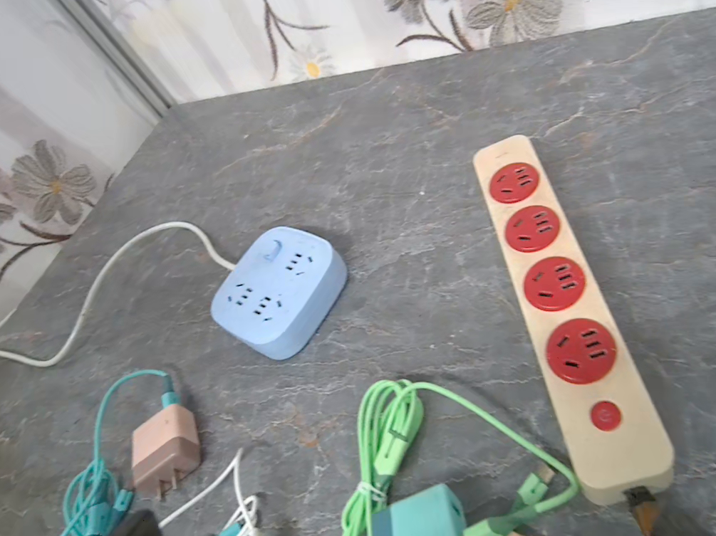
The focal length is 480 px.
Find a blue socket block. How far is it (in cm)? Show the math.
Location: (281, 290)
Endpoints: (244, 342), (318, 237)
Size in pixels = sqrt((318 - 244)^2 + (342 - 237)^2) = 128 px
Physical size: about 10.0 cm
Depth = focal length * physical size / size in pixels = 480 * 10.0 / 128 = 37.5 cm
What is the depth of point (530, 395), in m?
0.296
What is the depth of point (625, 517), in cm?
24.2
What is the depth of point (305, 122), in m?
0.600
